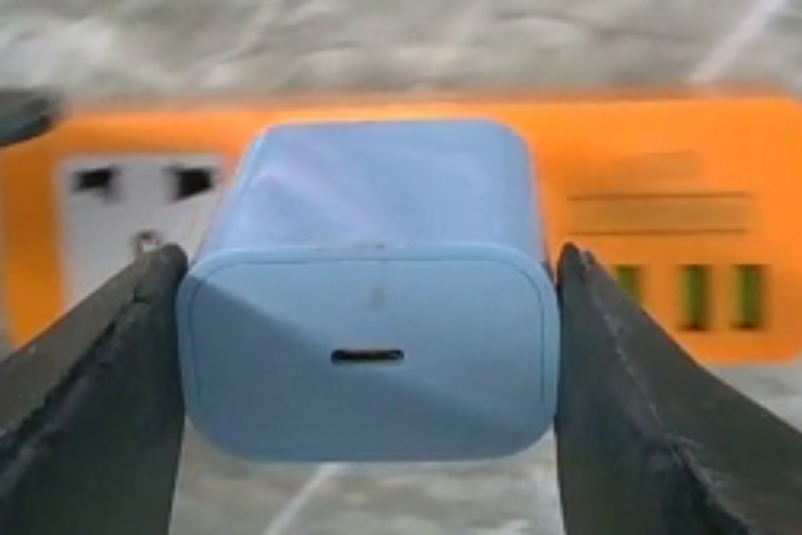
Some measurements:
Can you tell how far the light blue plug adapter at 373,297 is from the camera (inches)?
roughly 5.4 in
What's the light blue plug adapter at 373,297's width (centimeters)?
roughly 4.1 cm
